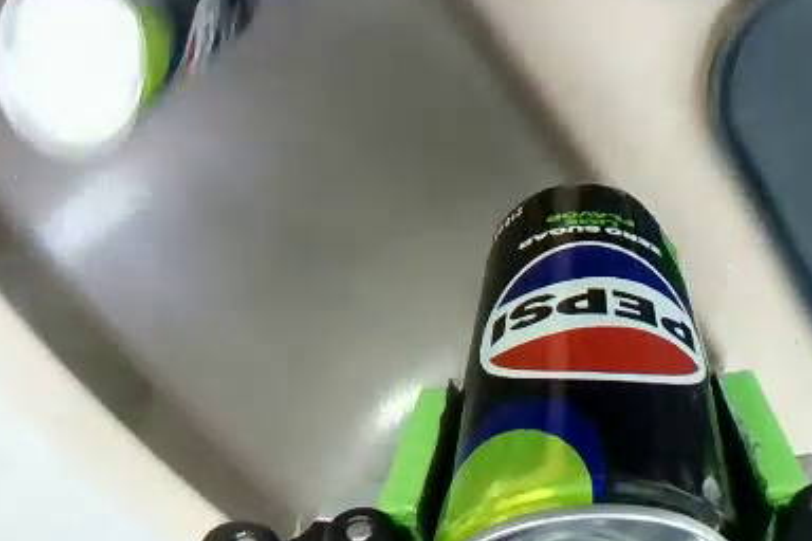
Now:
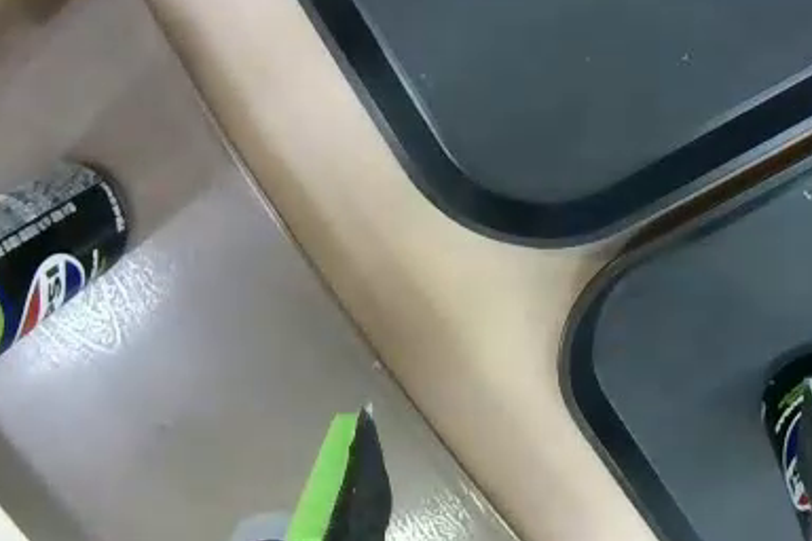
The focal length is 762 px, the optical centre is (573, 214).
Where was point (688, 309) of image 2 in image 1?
out of view
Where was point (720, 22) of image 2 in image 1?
out of view
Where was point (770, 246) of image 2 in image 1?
out of view
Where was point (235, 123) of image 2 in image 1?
out of view
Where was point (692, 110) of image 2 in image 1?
out of view
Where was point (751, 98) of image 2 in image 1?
out of view
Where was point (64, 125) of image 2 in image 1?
out of view
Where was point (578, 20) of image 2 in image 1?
out of view
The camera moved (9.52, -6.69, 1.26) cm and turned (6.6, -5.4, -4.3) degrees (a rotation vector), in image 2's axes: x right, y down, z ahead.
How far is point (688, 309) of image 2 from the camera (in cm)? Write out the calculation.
In image 1: out of view, so can't triangulate
Estimated depth ≈ 30.6 cm
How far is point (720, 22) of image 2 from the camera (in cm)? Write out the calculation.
In image 1: out of view, so can't triangulate
Estimated depth ≈ 26.7 cm
